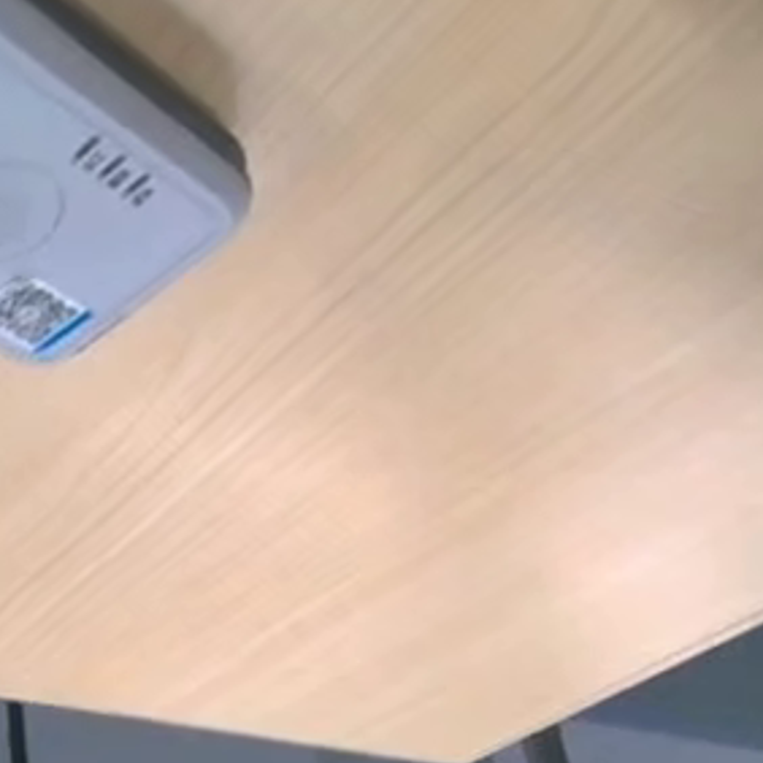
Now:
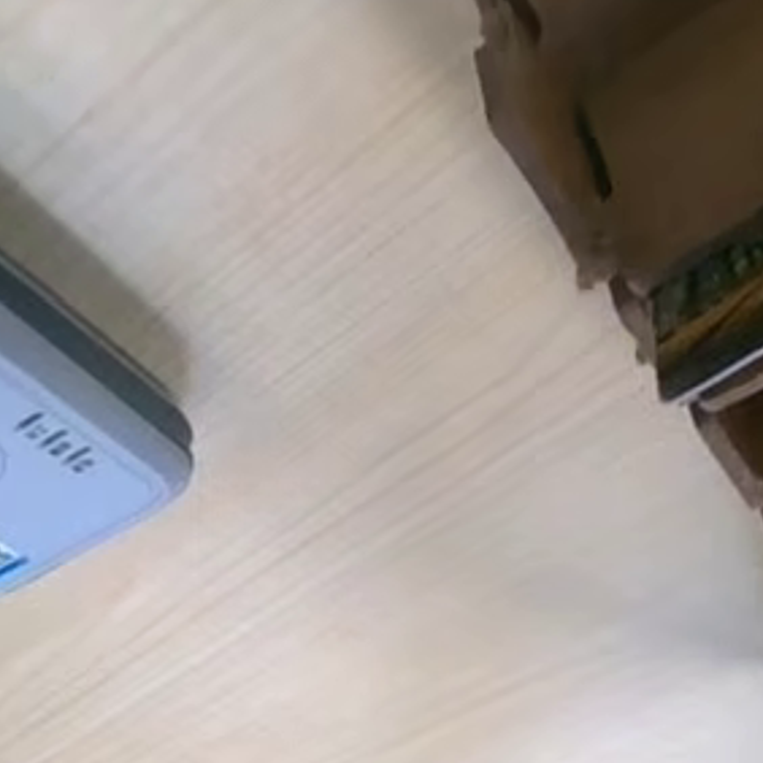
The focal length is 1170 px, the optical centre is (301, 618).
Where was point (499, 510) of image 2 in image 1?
[558, 222]
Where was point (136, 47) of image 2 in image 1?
out of view
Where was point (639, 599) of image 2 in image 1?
[701, 313]
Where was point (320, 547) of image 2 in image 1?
[377, 286]
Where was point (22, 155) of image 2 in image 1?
out of view
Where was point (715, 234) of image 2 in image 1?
out of view
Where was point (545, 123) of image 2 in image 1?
out of view
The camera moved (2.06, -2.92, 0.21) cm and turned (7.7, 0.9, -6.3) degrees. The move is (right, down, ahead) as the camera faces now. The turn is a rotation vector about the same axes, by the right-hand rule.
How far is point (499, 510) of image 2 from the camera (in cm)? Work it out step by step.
In image 1: (558, 222)
Lens distortion: small
With the camera's turn undone = (558, 222) rotated by (-7.7, -0.9, 6.3) degrees = (562, 419)
Shift in y = 419 - 510 = -91 px
Pixels from centre = 419 - 618 = -199 px
Depth = (focal length * move down - pixels from centre * move ahead) / shift = (1170 * (-2.92) - (-199) * 0.21) / (-91) = (-3416.4 - (-41.79)) / (-91) = -3374.61 / (-91) = 37.1 cm
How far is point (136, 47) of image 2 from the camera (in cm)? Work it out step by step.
In image 1: out of view, so can't triangulate
Depth by eye: about 22.7 cm
